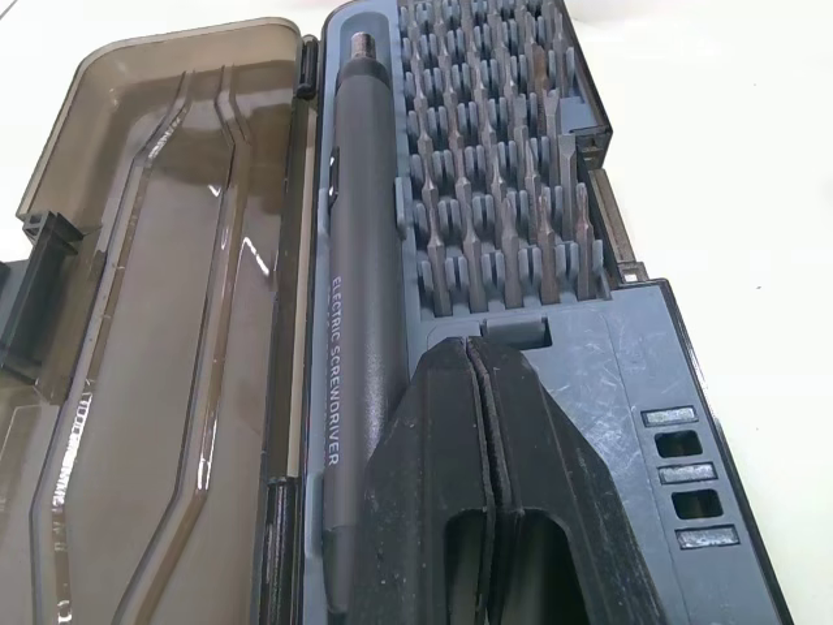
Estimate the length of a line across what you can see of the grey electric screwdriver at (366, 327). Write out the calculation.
Real span ~ 1.5 cm
Endpoints: (331, 326), (403, 329)
Apparent span = sqrt((403 - 331)**2 + (329 - 326)**2) = 72 px
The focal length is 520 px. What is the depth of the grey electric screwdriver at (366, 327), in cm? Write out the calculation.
Depth = focal length * real span / apparent span = 520 * 1.5 / 72 = 10.8 cm
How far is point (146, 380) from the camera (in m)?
0.132
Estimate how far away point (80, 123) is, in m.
0.175
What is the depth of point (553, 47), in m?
0.136
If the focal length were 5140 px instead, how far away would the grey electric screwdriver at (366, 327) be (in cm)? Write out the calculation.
Depth = focal length * real span / apparent span = 5140 * 1.5 / 72 = 107.1 cm
